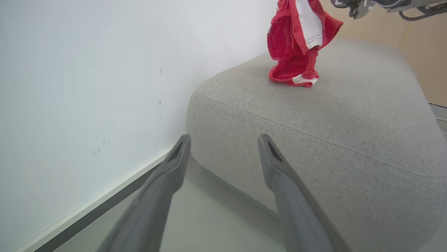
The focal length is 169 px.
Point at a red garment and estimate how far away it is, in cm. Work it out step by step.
Position in the image: (296, 45)
Edges: (268, 31), (320, 49)
Apparent size = sqrt((320 - 268)**2 + (49 - 31)**2) = 55 px
Real size ~ 10.3 cm
Depth = focal length * real size / apparent size = 169 * 10.3 / 55 = 31.6 cm
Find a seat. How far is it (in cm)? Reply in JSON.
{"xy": [332, 122], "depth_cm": 29.3}
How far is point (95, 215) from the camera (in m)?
0.464
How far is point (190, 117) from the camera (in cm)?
44.3
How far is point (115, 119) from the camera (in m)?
0.431
